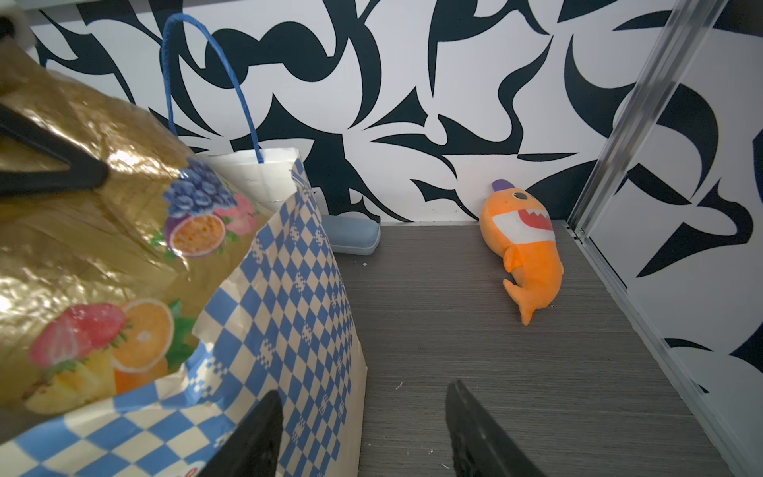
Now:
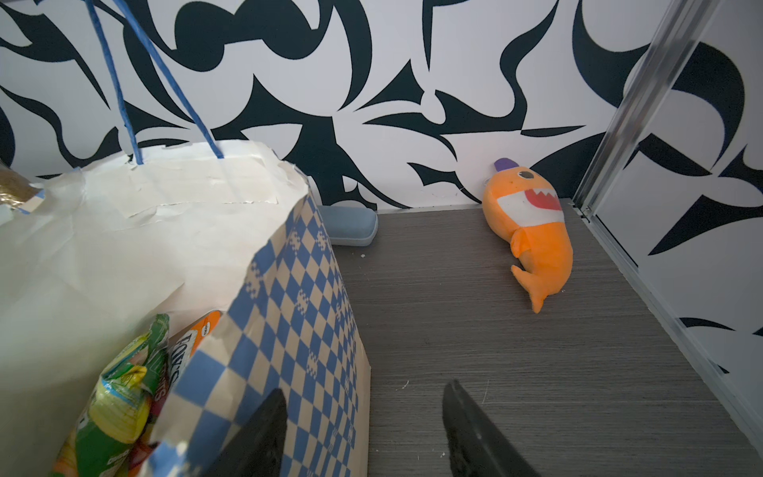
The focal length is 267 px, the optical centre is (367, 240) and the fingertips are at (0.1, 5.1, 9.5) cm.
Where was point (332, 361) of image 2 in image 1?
[325, 338]
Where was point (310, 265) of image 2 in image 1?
[307, 255]
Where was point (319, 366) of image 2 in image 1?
[313, 337]
